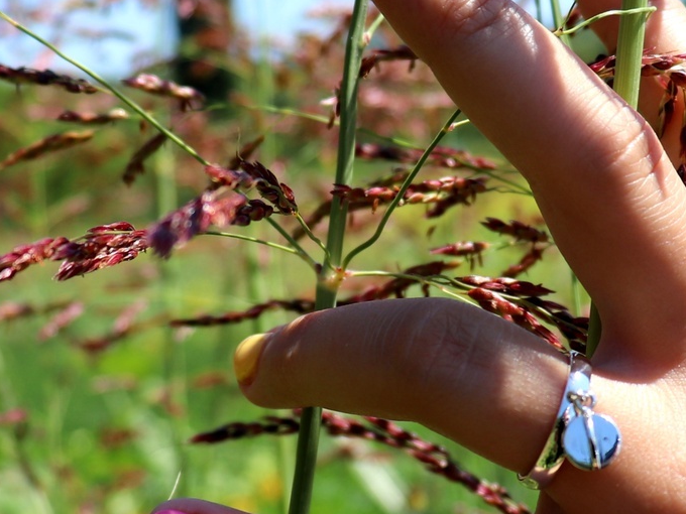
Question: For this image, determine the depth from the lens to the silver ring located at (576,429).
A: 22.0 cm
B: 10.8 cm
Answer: A

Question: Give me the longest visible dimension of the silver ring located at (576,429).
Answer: 1.9 cm

